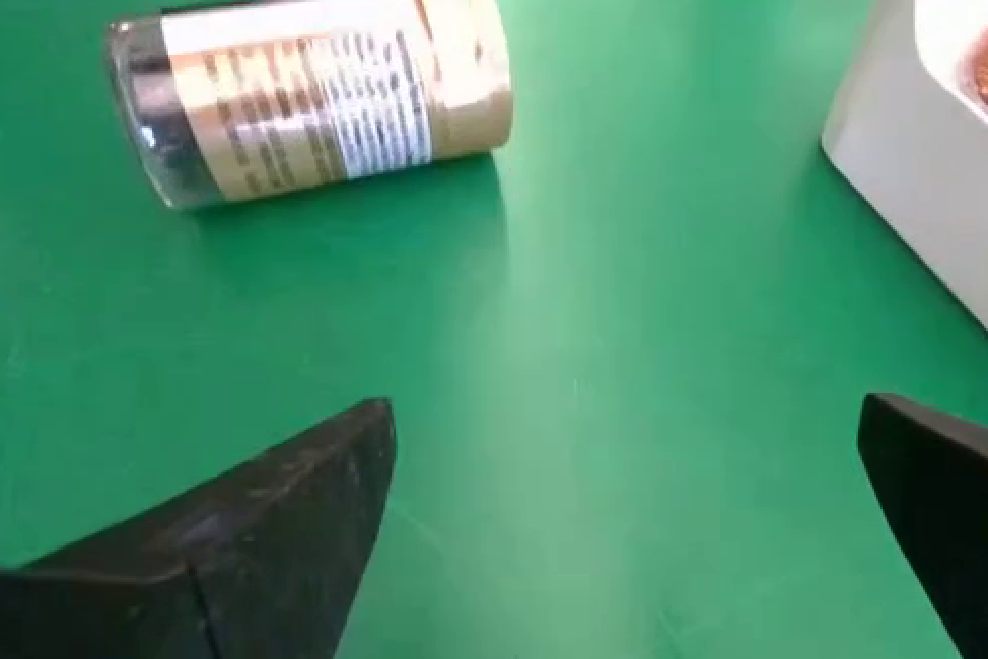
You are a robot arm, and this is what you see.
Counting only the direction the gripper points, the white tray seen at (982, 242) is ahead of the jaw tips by 0.108 m.
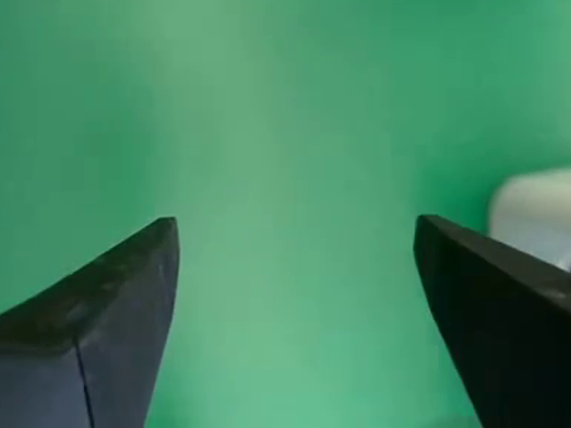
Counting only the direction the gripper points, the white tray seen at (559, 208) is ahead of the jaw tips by 0.124 m.
